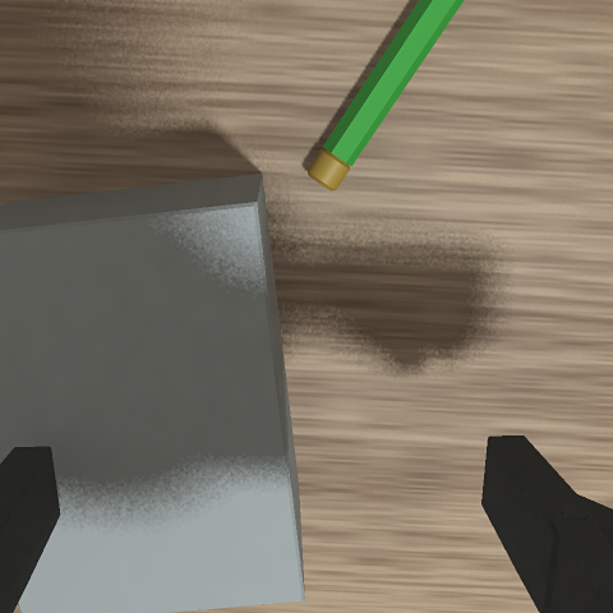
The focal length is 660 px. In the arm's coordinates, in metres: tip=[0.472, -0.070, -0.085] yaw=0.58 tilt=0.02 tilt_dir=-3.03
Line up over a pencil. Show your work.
Pencil: pixel (382, 90)
Going straight down, the gripper lands at: (271, 465)
Error right in the picture: about 0.032 m
Error up in the picture: about 0.091 m
Picture right, in the arm's axes = (cos(yaw), sin(yaw)) = (cos(0.58), sin(0.58)) = (0.836, 0.548)
Picture up, in the arm's axes = (-sin(yaw), cos(yaw)) = (-0.548, 0.836)
Move = error right * picture right + error up * picture up = 0.032 * (0.836, 0.548) + 0.091 * (-0.548, 0.836) = (-0.023, 0.094) m
Target = tip + move = (0.472, -0.070) + (-0.023, 0.094) = (0.449, 0.024) m
Length of the move = sqrt((-0.023)^2 + 0.094^2) = 0.097 m
Lined up before moving (within 0.02 m)? 0.097 >= 0.02, so no
